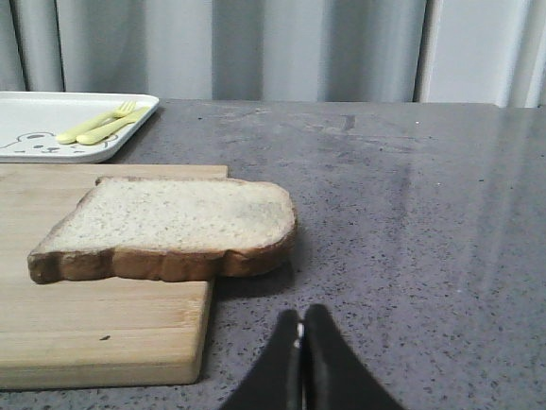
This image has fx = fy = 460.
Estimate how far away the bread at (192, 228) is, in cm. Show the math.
Actual size ≈ 13.9 cm
Edge pixels: (51, 231), (296, 227)
Size in the image = √((296 − 51)² + (231 − 227)²) = 245 px
Depth = focal length × actual size / size in the image = 460 × 13.9 / 245 = 26.1 cm
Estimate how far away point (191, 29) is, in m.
0.706
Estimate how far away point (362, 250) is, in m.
0.320
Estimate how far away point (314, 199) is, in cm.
39.7
